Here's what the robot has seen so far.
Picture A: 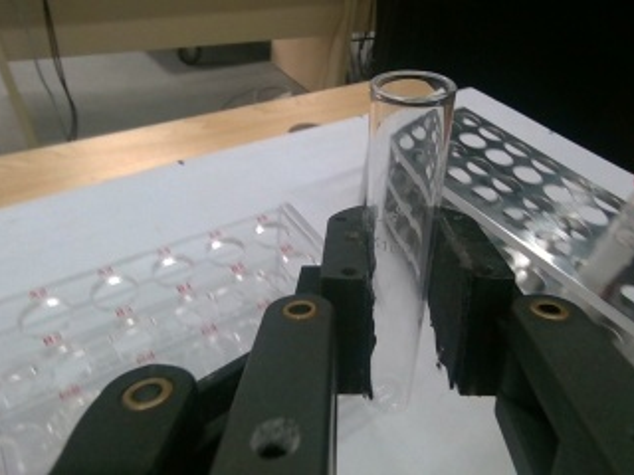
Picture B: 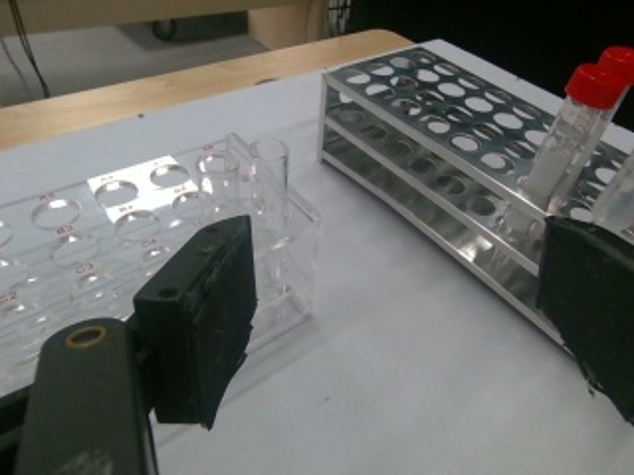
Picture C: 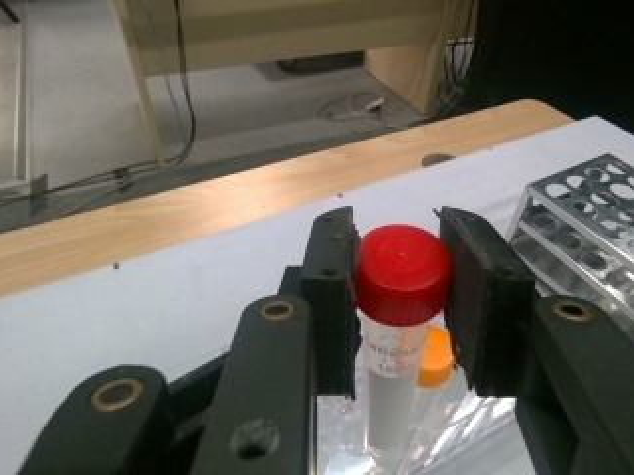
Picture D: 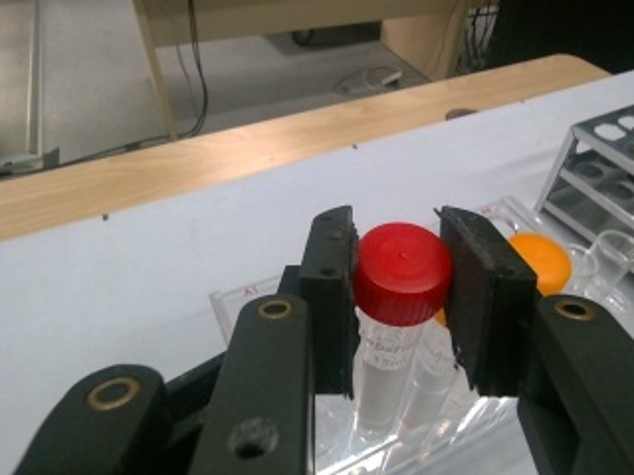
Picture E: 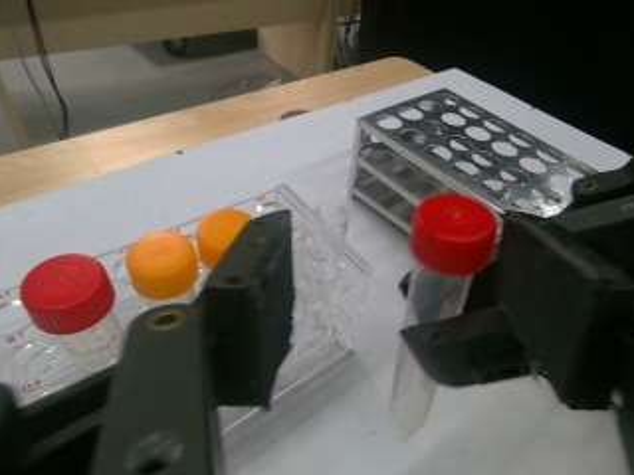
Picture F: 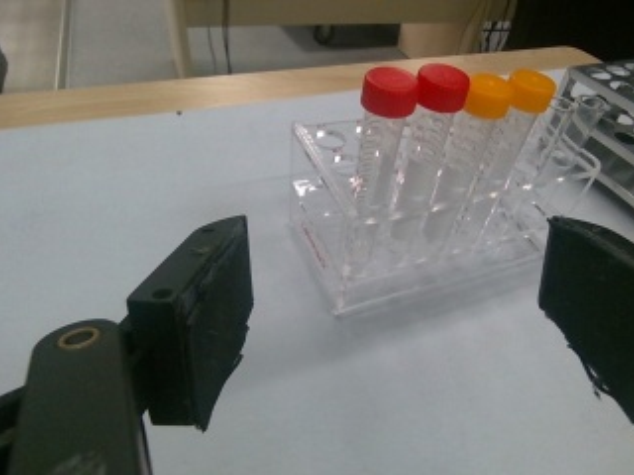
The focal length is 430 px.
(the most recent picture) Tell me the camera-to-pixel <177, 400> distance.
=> 7.1 cm
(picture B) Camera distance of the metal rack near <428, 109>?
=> 26.5 cm
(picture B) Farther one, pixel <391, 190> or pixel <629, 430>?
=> Pixel <391, 190>
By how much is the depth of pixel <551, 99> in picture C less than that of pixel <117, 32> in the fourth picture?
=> 115.6 cm
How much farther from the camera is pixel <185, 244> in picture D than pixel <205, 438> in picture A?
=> 23.1 cm
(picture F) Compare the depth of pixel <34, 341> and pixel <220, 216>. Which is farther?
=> Pixel <220, 216>
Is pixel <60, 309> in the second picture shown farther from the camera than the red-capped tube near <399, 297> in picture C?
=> Yes
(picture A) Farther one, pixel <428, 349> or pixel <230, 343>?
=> Pixel <428, 349>
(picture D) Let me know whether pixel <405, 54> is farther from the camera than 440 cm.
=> No
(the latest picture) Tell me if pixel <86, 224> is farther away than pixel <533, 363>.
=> Yes
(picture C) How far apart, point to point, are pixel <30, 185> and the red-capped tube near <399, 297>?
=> 180.4 cm
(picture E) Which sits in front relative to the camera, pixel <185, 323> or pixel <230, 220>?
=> Pixel <185, 323>
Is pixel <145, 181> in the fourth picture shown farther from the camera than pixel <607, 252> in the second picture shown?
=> Yes
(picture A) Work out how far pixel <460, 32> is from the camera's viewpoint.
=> 118.5 cm
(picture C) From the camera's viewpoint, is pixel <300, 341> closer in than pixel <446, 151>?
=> Yes
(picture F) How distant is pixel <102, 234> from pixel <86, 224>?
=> 1.4 cm
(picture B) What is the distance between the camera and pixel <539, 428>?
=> 20.0 cm
